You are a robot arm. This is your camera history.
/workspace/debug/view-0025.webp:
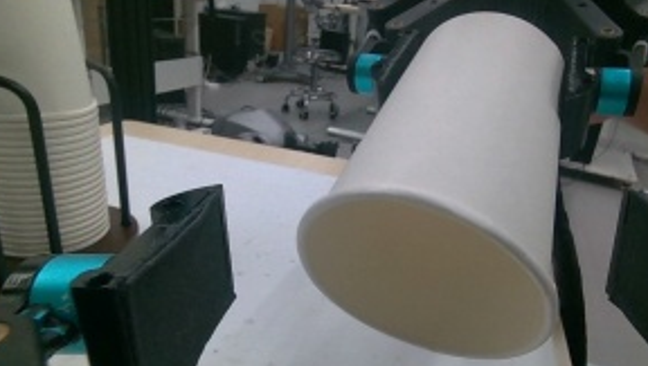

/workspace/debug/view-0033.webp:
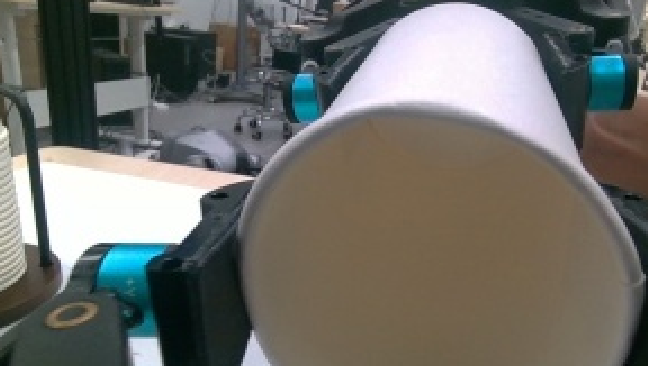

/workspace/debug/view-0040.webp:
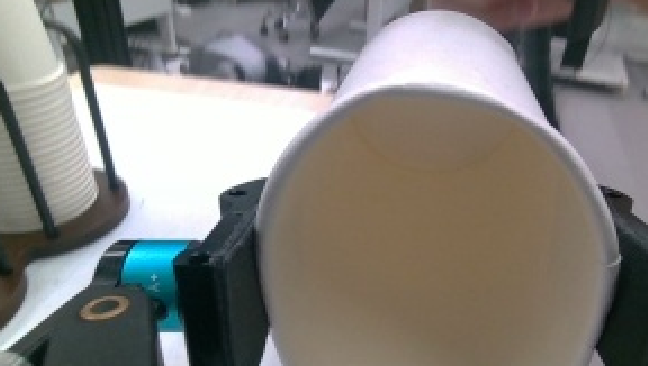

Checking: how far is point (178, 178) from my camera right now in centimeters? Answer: 42.6 centimeters.
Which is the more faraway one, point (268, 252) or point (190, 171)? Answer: Point (190, 171).
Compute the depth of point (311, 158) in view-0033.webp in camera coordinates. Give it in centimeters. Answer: 8.0 centimeters.
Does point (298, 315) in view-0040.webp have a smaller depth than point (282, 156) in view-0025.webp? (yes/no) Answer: Yes.
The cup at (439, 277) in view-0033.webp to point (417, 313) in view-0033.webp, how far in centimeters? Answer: 0.8 centimeters.
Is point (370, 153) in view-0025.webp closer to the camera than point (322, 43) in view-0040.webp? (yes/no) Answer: Yes.
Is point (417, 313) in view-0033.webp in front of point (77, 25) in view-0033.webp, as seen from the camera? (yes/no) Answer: Yes.
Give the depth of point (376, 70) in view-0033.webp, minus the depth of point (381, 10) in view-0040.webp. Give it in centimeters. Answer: -253.4 centimeters.
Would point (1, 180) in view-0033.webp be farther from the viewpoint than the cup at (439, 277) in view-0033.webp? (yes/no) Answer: Yes.
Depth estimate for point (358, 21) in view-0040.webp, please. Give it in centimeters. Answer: 359.9 centimeters.
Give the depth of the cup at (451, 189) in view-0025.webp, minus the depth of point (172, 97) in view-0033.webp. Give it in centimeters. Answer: -356.4 centimeters.
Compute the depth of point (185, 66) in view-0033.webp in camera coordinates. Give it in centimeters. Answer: 359.7 centimeters.
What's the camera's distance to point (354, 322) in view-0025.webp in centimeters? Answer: 31.5 centimeters.
